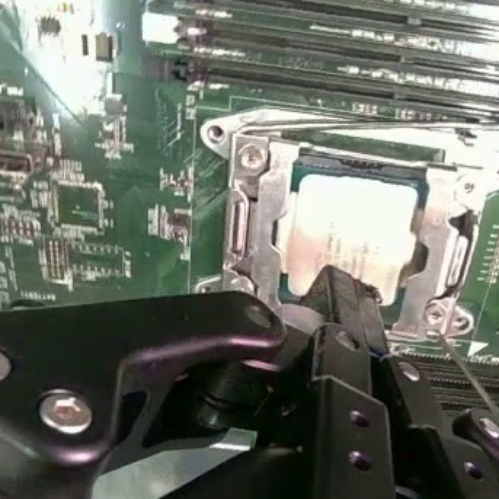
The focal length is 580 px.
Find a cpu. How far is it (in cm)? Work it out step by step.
Pixel: (346, 226)
Endpoints: (279, 229), (414, 246)
Size in pixels = √((414 - 279)² + (246 - 229)²) = 136 px
Real size ≈ 4.5 cm
Distance from the camera = focal length × real size / size in pixels = 580 × 4.5 / 136 = 19.2 cm
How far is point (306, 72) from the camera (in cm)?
17.3
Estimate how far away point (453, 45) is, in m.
0.169
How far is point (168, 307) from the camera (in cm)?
10.0
